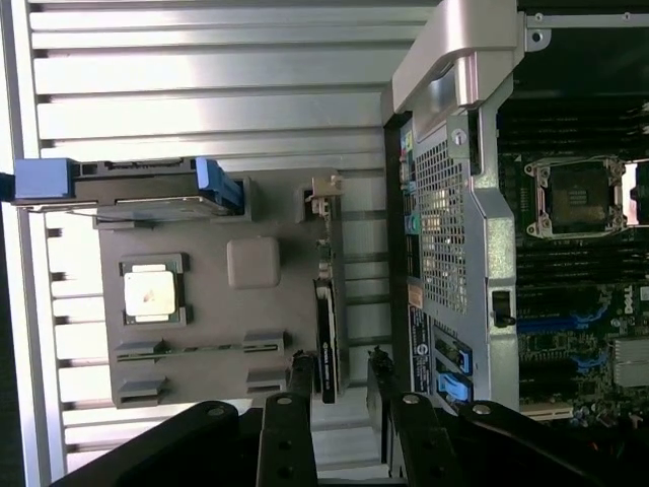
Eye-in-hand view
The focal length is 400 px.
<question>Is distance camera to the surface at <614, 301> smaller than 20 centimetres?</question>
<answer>no</answer>
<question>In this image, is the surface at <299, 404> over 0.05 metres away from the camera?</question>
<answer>yes</answer>
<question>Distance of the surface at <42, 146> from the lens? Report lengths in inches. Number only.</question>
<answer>14.1</answer>
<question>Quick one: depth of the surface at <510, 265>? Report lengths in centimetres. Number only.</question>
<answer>21.1</answer>
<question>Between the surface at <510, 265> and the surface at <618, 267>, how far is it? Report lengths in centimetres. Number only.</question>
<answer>24.0</answer>
